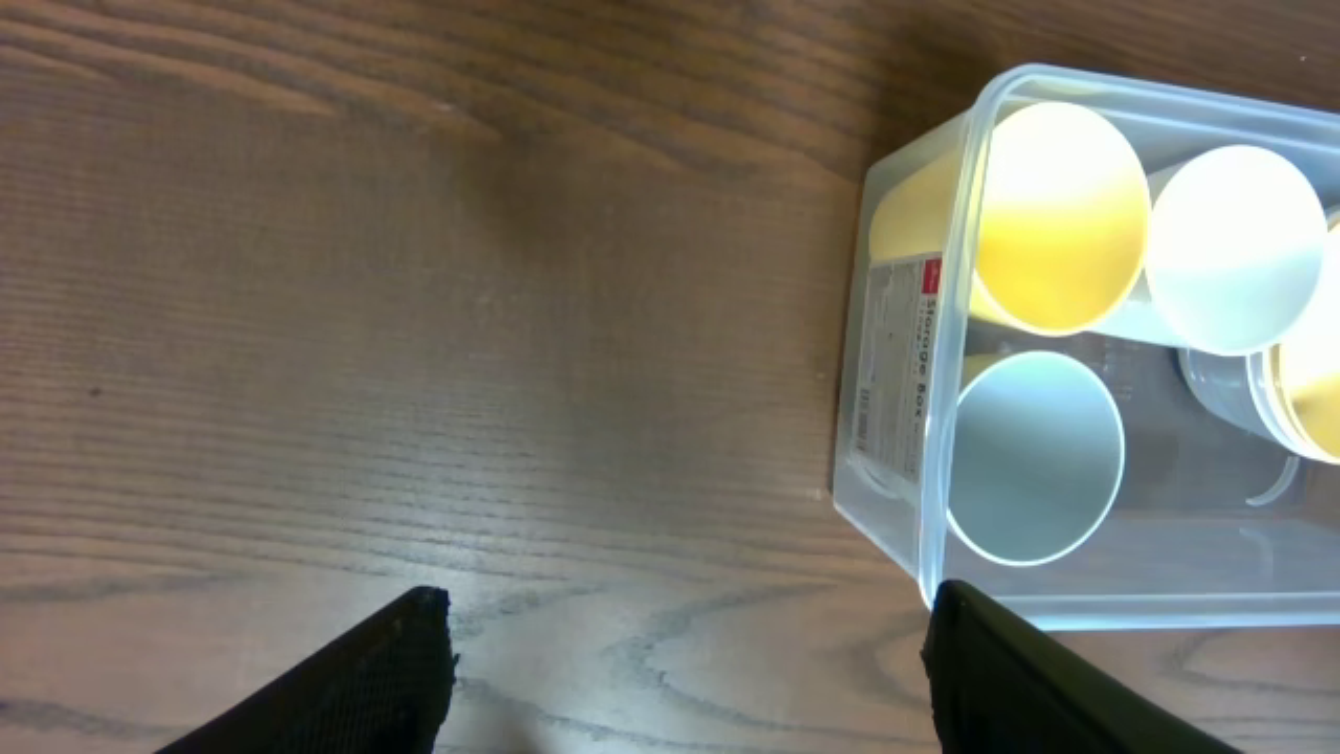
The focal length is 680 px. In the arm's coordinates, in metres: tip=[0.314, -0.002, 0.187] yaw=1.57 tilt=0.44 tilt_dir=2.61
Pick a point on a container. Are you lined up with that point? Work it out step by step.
Container: at (1211, 551)
Where the gripper would land: (569, 431)
Offset right in the image: about 0.338 m
Offset up in the image: about -0.072 m
Image right, in the arm's axes = (cos(yaw), sin(yaw)) = (cos(1.57), sin(1.57)) = (0.001, 1.000)
Image up, in the arm's axes = (-sin(yaw), cos(yaw)) = (-1.000, 0.001)
Move = offset right * image right + offset up * image up = 0.338 * (0.001, 1.000) + (-0.072) * (-1.000, 0.001) = (0.072, 0.338) m
Target = tip + move = (0.314, -0.002) + (0.072, 0.338) = (0.386, 0.336) m
Length of the move = sqrt(0.072^2 + 0.338^2) = 0.346 m
Lined up (within 0.02 m)? 0.346 >= 0.02, so no
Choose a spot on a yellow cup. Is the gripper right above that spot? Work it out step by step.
Yellow cup: at (1062, 227)
Where the gripper would land: (569, 431)
Offset right in the image: about 0.171 m
Offset up in the image: about 0.082 m
Image right, in the arm's axes = (cos(yaw), sin(yaw)) = (cos(1.57), sin(1.57)) = (0.001, 1.000)
Image up, in the arm's axes = (-sin(yaw), cos(yaw)) = (-1.000, 0.001)
Move = offset right * image right + offset up * image up = 0.171 * (0.001, 1.000) + 0.082 * (-1.000, 0.001) = (-0.082, 0.171) m
Target = tip + move = (0.314, -0.002) + (-0.082, 0.171) = (0.232, 0.169) m
Length of the move = sqrt((-0.082)^2 + 0.171^2) = 0.190 m
Lined up (within 0.02 m)? 0.190 >= 0.02, so no
